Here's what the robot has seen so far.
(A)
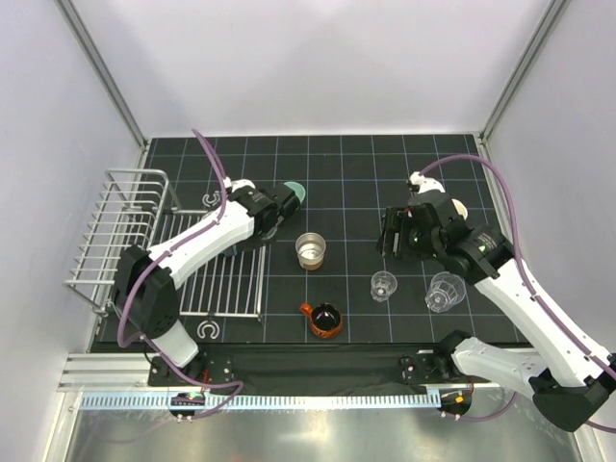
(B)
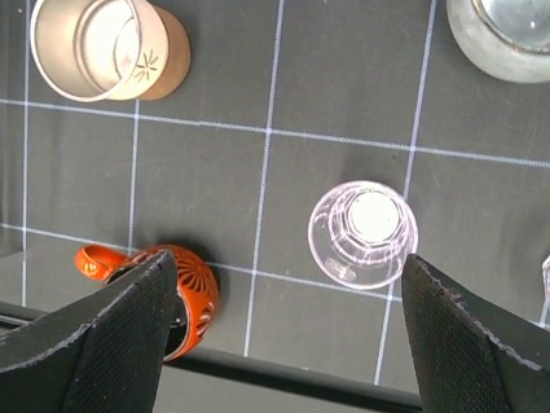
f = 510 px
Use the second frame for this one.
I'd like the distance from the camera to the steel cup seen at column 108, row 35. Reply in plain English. I'd estimate 37.4 centimeters.
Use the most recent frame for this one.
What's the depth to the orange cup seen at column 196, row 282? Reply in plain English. About 36.2 centimeters from the camera.
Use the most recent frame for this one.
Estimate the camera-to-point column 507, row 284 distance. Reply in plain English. I'd say 34.1 centimeters.
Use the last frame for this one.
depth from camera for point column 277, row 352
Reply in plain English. It's roughly 39.9 centimeters from the lens.
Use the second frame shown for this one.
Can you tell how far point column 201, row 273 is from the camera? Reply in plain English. It's 37.2 centimeters away.
